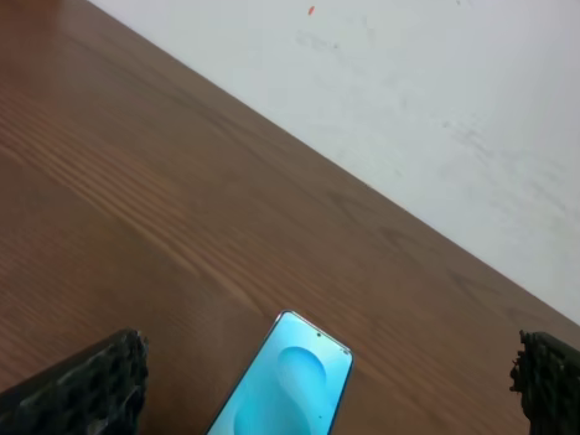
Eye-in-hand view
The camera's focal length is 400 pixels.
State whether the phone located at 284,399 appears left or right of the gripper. left
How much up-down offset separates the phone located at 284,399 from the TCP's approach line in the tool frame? down: 15.7 cm
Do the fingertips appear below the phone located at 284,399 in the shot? no
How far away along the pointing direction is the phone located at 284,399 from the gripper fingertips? 11.4 cm
